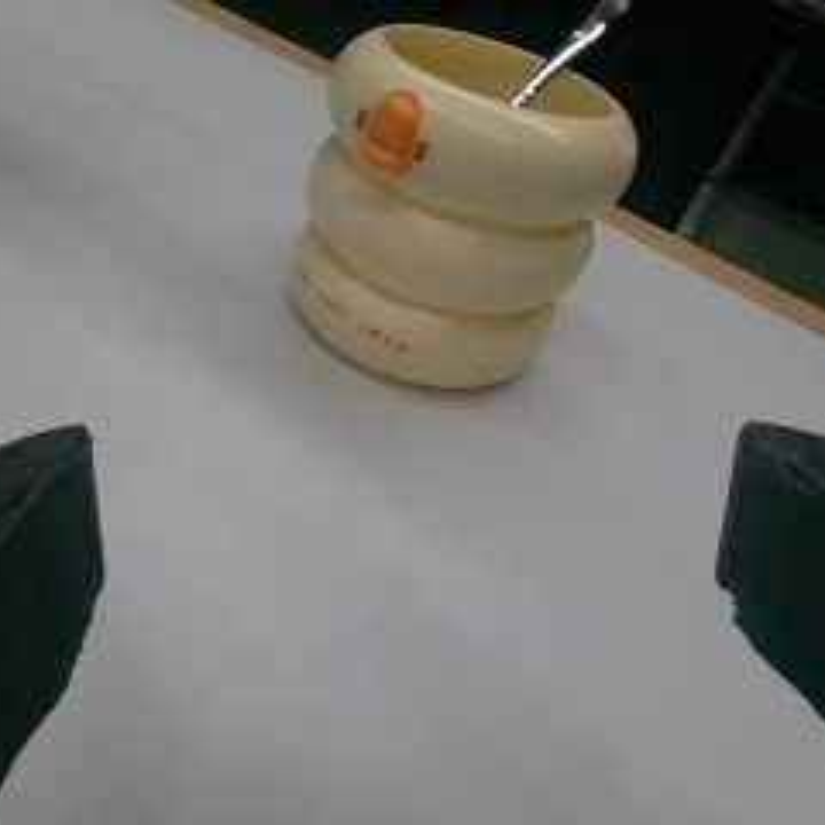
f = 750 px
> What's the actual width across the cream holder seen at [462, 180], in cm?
About 9.3 centimetres, judging by the image.
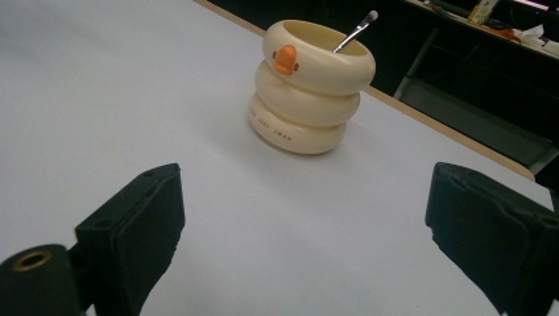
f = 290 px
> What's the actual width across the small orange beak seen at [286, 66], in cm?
About 1.7 centimetres, judging by the image.
